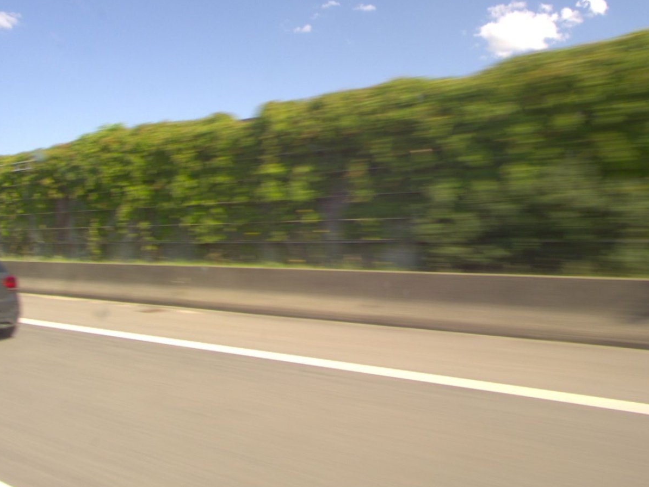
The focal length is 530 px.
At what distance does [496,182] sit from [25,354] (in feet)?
25.8

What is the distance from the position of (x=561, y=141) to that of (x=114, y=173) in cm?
1300

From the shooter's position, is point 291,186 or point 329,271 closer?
point 329,271

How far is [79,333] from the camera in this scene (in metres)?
8.91

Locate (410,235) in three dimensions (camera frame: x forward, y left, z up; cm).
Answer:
(1054, -173, 15)

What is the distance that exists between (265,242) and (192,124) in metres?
4.05

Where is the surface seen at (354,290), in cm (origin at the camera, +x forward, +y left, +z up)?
(967, -55, -82)

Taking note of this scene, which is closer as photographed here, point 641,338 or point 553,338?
point 641,338

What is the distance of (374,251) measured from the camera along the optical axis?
38.1ft

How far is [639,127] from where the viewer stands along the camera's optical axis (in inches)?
322

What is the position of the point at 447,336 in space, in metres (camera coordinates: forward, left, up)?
(8.06, -1.90, -1.36)

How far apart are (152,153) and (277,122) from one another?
497 cm

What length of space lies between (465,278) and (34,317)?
6.28m

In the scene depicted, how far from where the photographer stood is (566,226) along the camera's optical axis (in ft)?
28.6

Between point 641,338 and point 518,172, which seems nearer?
point 641,338

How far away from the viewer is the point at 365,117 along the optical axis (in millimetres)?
11082

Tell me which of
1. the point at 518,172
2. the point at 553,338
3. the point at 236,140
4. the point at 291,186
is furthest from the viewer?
the point at 236,140

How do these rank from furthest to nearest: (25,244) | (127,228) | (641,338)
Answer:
(25,244)
(127,228)
(641,338)

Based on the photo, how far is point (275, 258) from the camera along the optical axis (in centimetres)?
1344

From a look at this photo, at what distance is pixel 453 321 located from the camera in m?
8.34

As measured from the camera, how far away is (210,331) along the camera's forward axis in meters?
8.91

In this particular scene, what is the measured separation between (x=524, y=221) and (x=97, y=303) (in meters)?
9.87

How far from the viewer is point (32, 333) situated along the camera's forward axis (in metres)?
8.16
